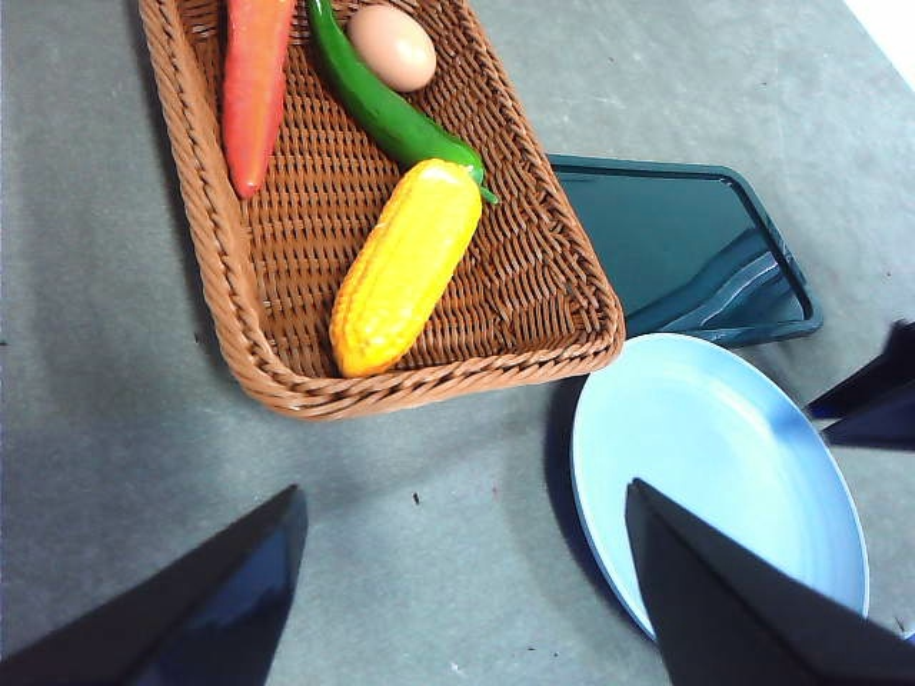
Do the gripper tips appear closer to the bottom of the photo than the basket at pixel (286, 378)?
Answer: Yes.
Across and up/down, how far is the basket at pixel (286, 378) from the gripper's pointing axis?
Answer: Left by 67 mm; down by 24 mm.
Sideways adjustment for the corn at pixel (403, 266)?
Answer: Left by 31 mm.
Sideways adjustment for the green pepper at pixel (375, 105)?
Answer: Left by 55 mm.
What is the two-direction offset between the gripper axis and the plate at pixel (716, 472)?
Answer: Right by 151 mm; down by 143 mm.
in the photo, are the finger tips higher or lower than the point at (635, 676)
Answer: Higher.
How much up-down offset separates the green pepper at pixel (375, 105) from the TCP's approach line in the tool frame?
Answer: Up by 69 mm.
